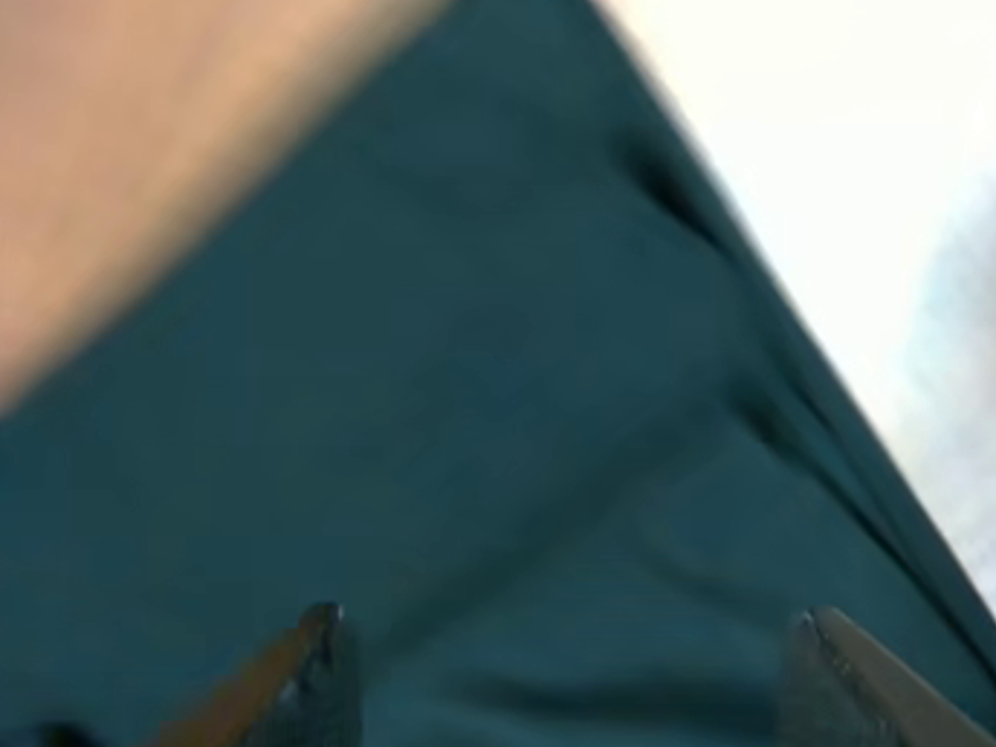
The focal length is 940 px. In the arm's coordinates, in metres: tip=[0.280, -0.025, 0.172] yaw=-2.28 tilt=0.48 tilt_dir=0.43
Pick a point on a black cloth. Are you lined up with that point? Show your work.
Black cloth: pixel (464, 412)
Spot straight below the gripper: (859, 304)
Offset right in the picture ~ -0.126 m
Offset up in the picture ~ -0.051 m
Picture right, in the arm's axes = (cos(yaw), sin(yaw)) = (cos(-2.28), sin(-2.28)) = (-0.651, -0.759)
Picture up, in the arm's axes = (-sin(yaw), cos(yaw)) = (0.759, -0.651)
Move = offset right * picture right + offset up * picture up = -0.126 * (-0.651, -0.759) + (-0.051) * (0.759, -0.651) = (0.043, 0.129) m
New position = tip + move = (0.280, -0.025) + (0.043, 0.129) = (0.323, 0.104) m
Length of the move = sqrt(0.043**2 + 0.129**2) = 0.136 m
Lined up (within 0.02 m)? 0.136 >= 0.02, so no
